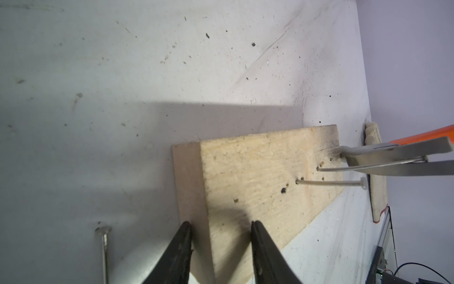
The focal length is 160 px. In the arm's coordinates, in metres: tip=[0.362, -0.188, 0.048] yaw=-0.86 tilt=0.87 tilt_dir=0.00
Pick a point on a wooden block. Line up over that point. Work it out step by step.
Wooden block: pixel (237, 175)
Where the gripper would land: (223, 230)
Error right in the picture ≈ 0.003 m
Error up in the picture ≈ 0.029 m
Picture right, in the arm's axes = (cos(yaw), sin(yaw)) = (cos(-0.86), sin(-0.86)) = (0.652, -0.758)
Picture up, in the arm's axes = (-sin(yaw), cos(yaw)) = (0.758, 0.652)
Move = error right × picture right + error up × picture up = 0.003 × (0.652, -0.758) + 0.029 × (0.758, 0.652) = (0.024, 0.017) m
Goal = tip + move = (0.362, -0.188) + (0.024, 0.017) = (0.386, -0.171) m
Length of the move = √(0.024² + 0.017²) = 0.029 m
Lined up to begin with (within 0.02 m)? 0.029 ≥ 0.02, so no
